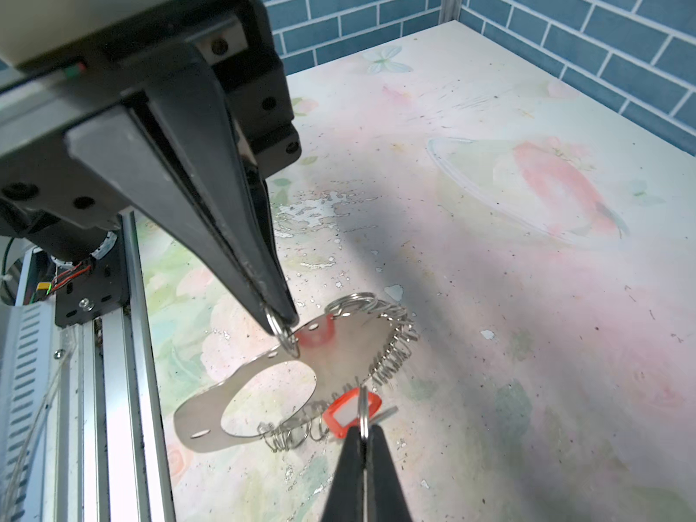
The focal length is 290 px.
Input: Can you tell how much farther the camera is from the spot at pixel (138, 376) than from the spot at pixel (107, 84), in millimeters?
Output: 206
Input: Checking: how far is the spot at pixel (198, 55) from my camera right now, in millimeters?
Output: 92
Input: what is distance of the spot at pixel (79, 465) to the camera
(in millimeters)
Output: 257
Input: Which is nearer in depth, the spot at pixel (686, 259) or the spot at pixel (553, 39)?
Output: spot at pixel (686, 259)
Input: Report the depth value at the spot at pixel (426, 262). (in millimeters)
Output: 332
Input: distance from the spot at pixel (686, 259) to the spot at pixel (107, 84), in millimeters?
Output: 498
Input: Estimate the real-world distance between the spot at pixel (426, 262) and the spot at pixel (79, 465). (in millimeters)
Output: 369
